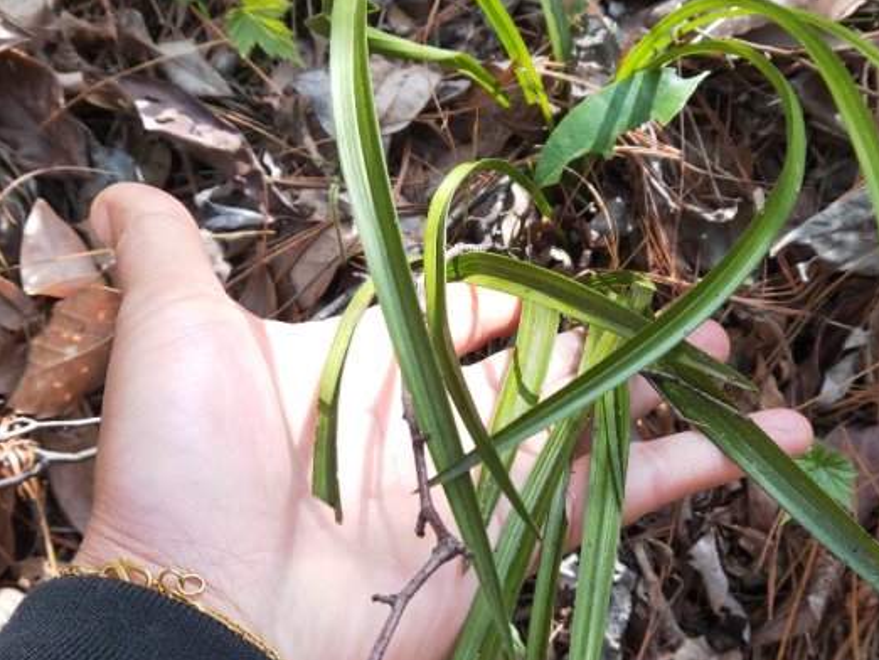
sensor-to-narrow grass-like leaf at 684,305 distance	0.248 meters
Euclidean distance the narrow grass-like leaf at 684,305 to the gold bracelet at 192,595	0.127 meters
